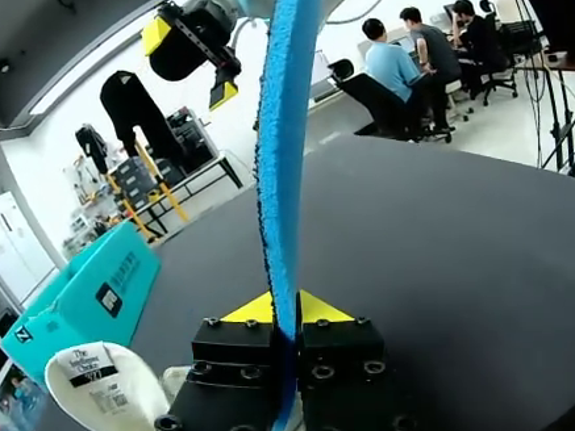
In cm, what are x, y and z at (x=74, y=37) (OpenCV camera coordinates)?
(-242.1, -190.3, 192.4)

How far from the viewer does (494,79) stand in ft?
7.528

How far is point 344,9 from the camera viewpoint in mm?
2638

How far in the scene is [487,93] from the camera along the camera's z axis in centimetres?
228.5

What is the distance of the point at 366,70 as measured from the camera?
2068 millimetres

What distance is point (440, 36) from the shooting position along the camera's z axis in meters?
1.955

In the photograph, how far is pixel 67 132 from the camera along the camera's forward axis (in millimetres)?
2591

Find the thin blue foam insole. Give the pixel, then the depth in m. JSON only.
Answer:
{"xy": [284, 128], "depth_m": 0.062}

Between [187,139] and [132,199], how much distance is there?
0.858 metres

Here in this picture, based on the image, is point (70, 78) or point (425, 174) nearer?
point (425, 174)

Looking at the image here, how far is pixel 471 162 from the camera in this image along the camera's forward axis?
36.5cm

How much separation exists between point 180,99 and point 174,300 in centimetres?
285.9

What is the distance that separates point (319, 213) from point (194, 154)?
2.370 meters

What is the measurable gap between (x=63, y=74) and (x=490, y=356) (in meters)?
3.589

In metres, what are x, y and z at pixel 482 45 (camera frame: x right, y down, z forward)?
(2.134, -1.774, 2.029)

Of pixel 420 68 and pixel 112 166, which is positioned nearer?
pixel 420 68

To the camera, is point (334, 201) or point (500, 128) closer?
point (334, 201)

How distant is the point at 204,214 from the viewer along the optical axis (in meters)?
0.914
